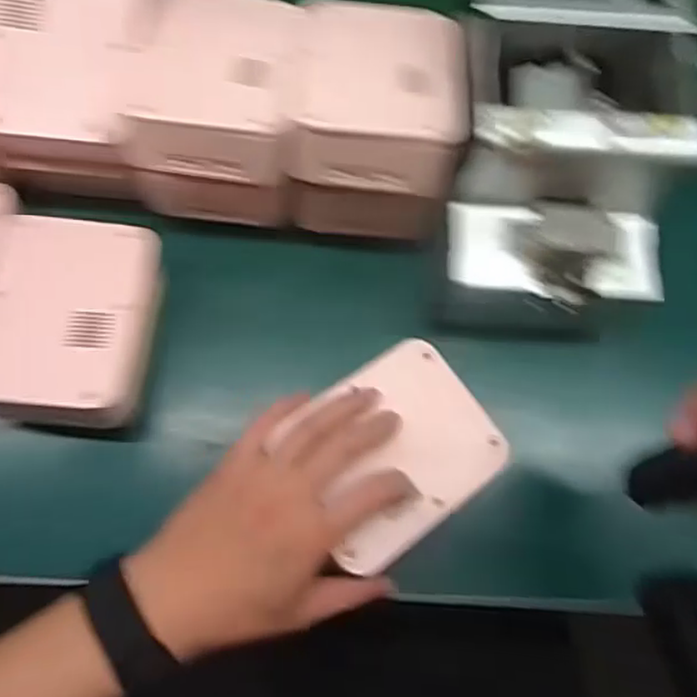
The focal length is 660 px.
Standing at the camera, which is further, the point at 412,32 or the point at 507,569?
the point at 507,569

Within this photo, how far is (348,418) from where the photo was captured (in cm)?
37.6

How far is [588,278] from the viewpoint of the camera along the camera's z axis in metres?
0.406

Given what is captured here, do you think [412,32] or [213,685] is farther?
[213,685]

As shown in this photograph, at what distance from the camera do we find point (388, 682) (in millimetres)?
484

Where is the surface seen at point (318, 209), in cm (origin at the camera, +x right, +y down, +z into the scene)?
(-2.1, -9.6, 45.7)

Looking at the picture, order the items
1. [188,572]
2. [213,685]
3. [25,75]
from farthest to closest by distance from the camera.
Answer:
[213,685], [25,75], [188,572]

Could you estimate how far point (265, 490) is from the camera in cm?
34.7

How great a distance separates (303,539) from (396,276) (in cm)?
22.6

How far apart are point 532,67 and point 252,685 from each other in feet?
1.489

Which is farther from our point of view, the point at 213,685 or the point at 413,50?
the point at 213,685

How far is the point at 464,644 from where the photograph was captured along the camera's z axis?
0.485 m

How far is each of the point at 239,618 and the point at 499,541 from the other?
0.760ft

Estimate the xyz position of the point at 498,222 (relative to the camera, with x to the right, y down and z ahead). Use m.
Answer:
(0.091, -0.077, 0.405)

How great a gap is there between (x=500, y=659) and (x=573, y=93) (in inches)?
15.03

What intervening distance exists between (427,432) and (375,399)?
43 millimetres

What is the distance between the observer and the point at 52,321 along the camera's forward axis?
1.319 ft

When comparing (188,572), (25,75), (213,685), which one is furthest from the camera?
(213,685)

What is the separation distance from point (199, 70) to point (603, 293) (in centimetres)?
28.0

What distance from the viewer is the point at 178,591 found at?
32.8cm

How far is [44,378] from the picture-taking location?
384mm

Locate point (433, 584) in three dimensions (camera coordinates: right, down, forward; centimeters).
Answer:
(6.3, 17.5, 49.6)

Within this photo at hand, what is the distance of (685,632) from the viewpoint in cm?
33.7
